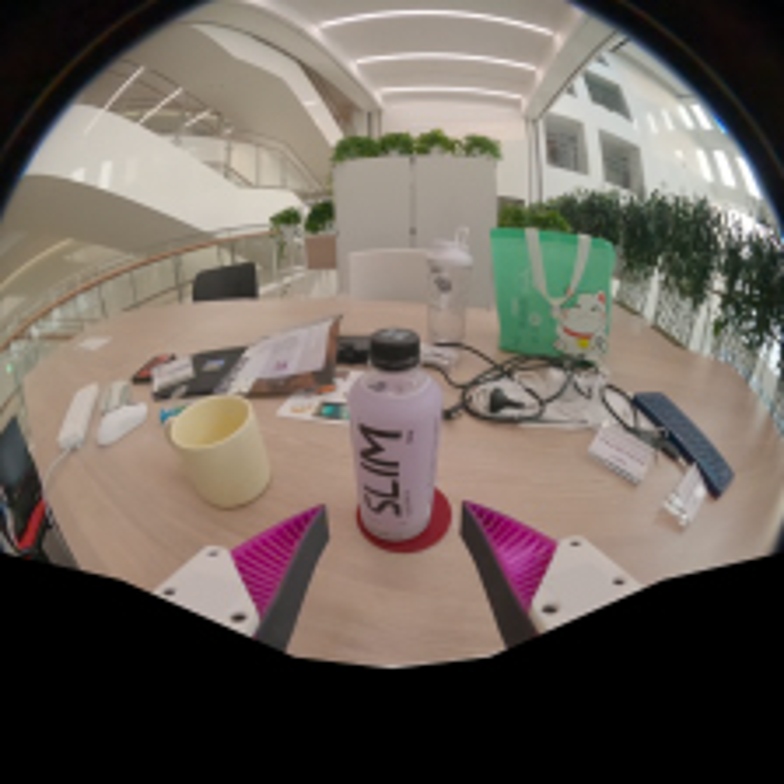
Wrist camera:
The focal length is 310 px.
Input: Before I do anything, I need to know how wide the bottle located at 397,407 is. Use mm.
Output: Probably around 57 mm.
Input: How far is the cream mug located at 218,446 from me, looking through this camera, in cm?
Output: Roughly 23.3 cm from the viewpoint.
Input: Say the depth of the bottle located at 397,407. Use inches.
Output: 7.0 in, roughly.
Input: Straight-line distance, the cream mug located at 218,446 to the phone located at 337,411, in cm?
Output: About 20.5 cm apart.
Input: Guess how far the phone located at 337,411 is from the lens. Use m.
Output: Its depth is about 0.423 m.
